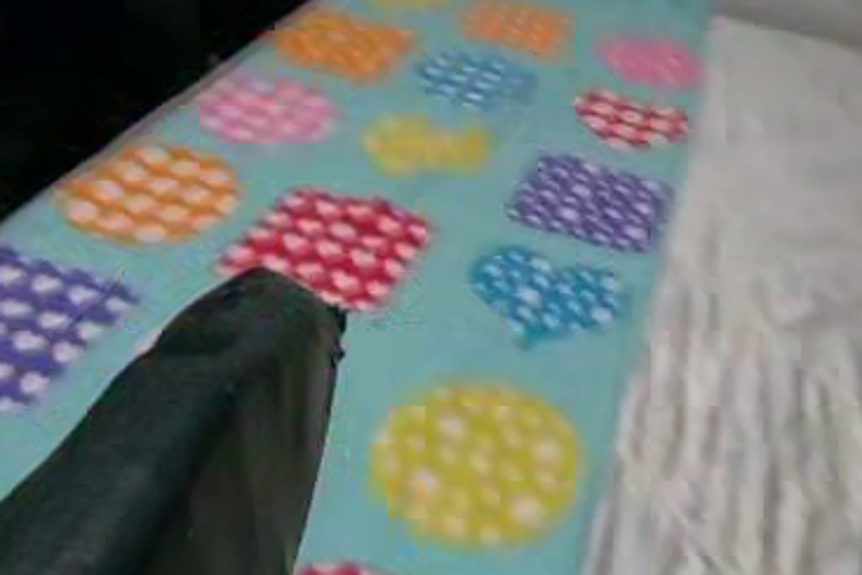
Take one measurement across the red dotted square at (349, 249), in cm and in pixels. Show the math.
True size ~ 12.4 cm
Endpoints: (259, 223), (410, 267)
Size in the image = sqrt((410 - 259)**2 + (267 - 223)**2) = 157 px
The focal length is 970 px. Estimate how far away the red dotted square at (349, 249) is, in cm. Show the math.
Distance = focal length * true size / size in the image = 970 * 12.4 / 157 = 76.6 cm
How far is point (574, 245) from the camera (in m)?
0.799
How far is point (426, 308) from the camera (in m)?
0.699
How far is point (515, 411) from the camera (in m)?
0.629
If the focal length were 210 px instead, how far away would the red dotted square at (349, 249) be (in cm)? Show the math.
Distance = focal length * true size / size in the image = 210 * 12.4 / 157 = 16.6 cm
